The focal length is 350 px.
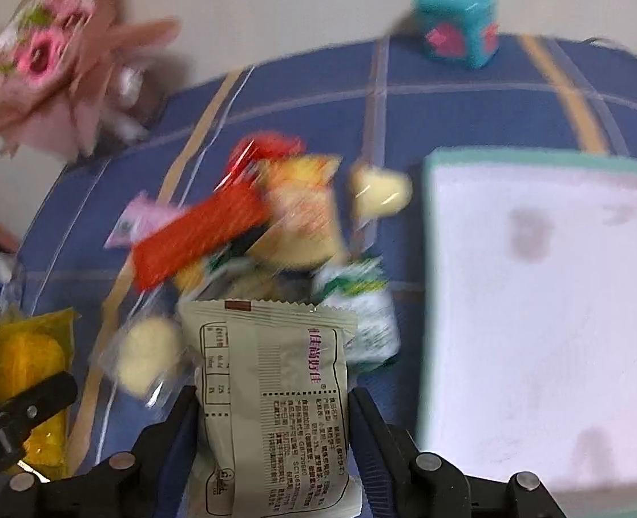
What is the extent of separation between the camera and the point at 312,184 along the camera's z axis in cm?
25.9

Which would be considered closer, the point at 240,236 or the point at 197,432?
the point at 197,432

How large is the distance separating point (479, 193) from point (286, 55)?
0.376 m

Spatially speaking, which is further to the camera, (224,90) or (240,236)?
(224,90)

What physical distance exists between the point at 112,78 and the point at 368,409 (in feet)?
1.564

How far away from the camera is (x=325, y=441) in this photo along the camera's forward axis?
99 millimetres

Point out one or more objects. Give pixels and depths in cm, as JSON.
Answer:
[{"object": "beige snack packet", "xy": [276, 414], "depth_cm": 9.7}, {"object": "white tray", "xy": [567, 300], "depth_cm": 18.2}, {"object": "teal box", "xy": [456, 25], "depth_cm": 29.0}]

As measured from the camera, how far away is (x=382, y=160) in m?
0.287

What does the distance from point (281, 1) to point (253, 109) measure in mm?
181

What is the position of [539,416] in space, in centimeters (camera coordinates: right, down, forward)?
(12.8, 8.1, 15.4)

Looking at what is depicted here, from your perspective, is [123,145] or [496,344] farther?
[123,145]

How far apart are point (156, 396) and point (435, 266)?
0.631 feet

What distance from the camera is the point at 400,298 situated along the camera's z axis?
22.2 centimetres

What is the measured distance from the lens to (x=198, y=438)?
9.3 centimetres

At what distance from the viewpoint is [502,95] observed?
0.951 feet

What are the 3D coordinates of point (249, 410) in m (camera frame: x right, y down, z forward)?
(-0.020, 0.045, 0.096)

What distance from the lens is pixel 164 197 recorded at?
365 mm

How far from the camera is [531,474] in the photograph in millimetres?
64
